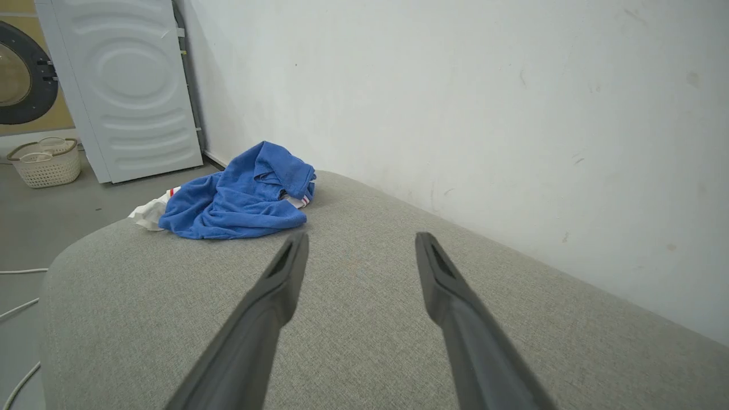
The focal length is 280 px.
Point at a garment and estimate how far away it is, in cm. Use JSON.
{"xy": [240, 197], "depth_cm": 41.6}
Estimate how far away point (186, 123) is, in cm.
147.7
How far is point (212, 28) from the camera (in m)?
1.171
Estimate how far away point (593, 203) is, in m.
0.424
